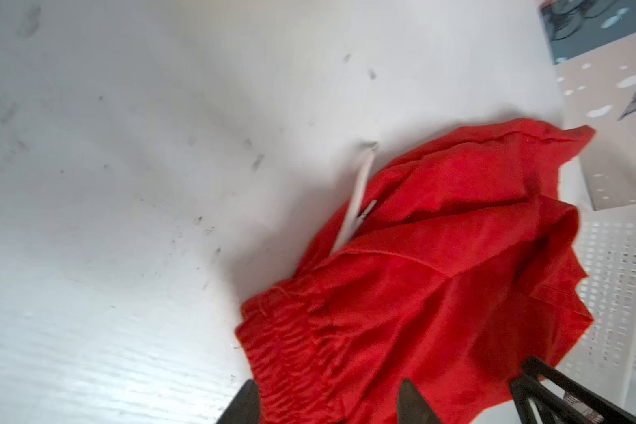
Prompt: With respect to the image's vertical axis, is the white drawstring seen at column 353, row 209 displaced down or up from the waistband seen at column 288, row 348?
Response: up

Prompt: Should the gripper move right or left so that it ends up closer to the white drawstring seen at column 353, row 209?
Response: right

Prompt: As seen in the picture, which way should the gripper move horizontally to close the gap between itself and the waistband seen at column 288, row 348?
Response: left

